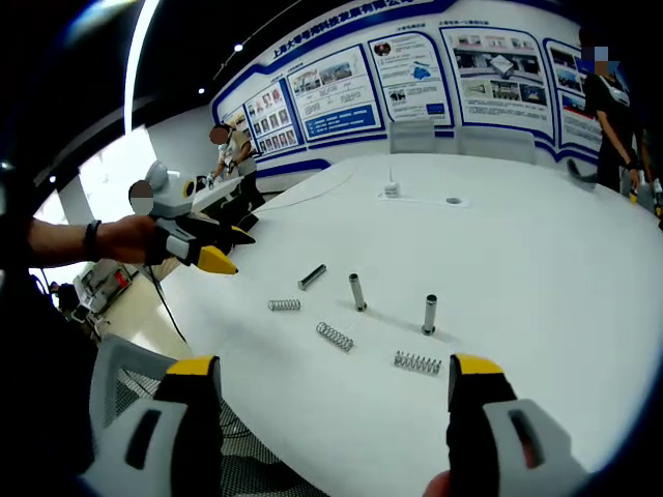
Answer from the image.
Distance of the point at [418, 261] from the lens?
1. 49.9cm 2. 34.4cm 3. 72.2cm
2. 34.4cm
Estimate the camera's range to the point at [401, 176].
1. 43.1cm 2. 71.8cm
2. 71.8cm
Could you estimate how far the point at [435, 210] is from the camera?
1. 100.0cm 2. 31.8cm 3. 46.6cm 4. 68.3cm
3. 46.6cm
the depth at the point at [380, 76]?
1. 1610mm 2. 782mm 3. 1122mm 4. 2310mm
1. 1610mm
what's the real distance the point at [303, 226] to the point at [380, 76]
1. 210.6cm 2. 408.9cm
1. 210.6cm
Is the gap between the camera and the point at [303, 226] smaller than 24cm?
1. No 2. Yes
1. No
